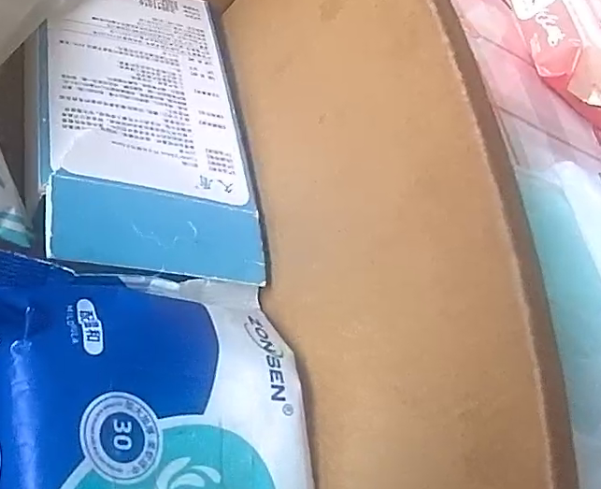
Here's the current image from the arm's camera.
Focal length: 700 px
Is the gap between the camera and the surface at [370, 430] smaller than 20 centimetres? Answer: Yes.
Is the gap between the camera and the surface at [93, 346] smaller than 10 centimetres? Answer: No.
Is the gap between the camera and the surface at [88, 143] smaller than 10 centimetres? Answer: No.
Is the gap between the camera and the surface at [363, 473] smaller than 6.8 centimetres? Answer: No.
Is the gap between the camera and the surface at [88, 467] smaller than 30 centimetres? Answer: Yes.
